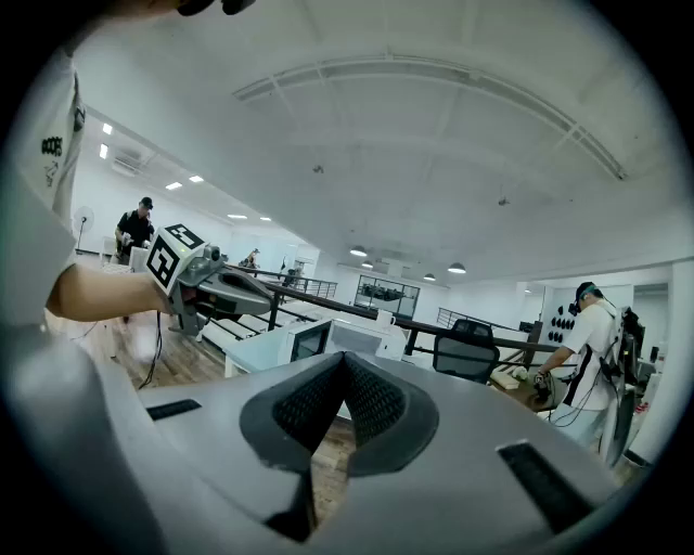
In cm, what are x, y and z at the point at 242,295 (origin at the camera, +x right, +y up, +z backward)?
(-15.5, -3.1, -21.8)

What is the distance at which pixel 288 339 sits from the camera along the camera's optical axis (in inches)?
25.13

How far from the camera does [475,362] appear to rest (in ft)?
3.295

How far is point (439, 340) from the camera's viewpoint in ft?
3.968

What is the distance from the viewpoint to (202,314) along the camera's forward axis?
0.207 metres

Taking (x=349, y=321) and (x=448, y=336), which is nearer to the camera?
(x=349, y=321)

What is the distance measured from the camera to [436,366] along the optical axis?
1139 mm

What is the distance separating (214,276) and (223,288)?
32 mm

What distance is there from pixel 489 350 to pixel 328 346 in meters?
1.247

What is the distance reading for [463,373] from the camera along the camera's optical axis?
1020 millimetres

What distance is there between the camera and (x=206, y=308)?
20.2 centimetres

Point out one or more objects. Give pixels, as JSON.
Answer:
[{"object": "microwave", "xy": [323, 341]}]

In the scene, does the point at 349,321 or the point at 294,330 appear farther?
the point at 349,321

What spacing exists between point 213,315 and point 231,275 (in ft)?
0.238

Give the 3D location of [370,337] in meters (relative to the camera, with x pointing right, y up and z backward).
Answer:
(0.139, -0.382, -0.944)

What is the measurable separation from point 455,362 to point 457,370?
0.063 meters

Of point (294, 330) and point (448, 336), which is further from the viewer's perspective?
point (448, 336)

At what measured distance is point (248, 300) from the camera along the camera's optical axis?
0.220 meters
